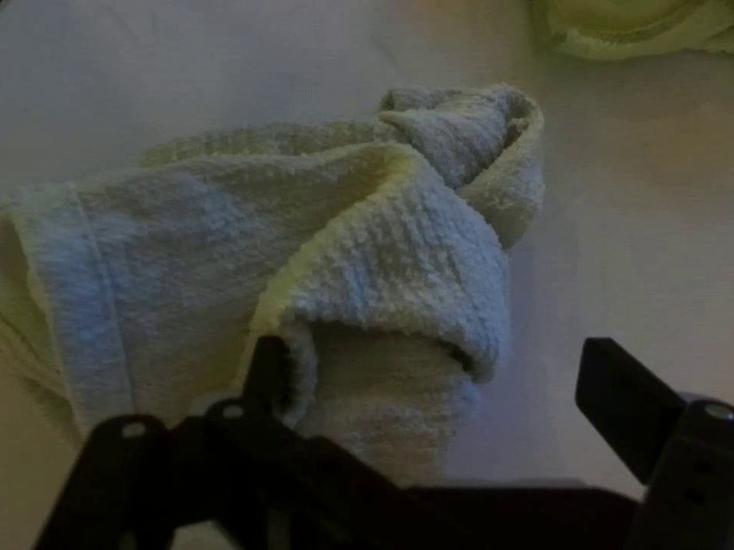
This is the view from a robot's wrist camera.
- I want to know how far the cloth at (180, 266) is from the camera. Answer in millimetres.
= 153
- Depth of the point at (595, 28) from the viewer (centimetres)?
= 23.0
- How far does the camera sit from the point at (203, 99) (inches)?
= 8.1
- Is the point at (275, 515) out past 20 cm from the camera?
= nope
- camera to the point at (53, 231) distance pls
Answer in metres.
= 0.138
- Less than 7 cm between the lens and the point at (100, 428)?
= nope
